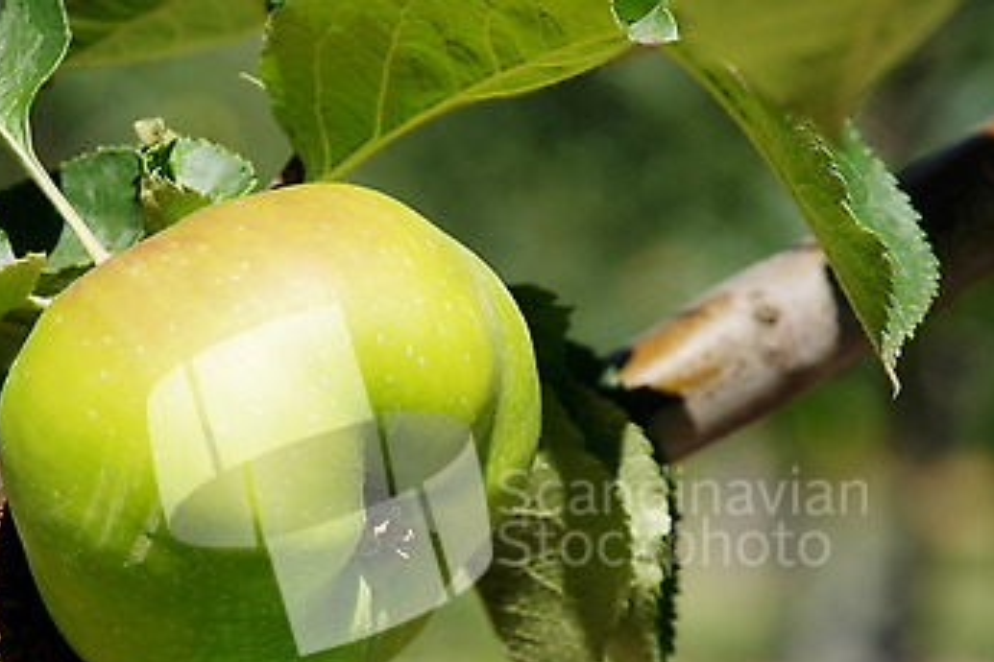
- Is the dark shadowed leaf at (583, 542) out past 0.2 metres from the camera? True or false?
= True.
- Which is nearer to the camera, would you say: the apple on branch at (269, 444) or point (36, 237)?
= apple on branch at (269, 444)
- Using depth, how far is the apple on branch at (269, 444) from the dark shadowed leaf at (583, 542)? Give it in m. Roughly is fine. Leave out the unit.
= 0.09
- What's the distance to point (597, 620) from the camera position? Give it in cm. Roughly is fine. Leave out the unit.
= 37
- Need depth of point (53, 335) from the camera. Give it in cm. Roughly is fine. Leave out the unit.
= 30
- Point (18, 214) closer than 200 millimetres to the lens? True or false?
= False.
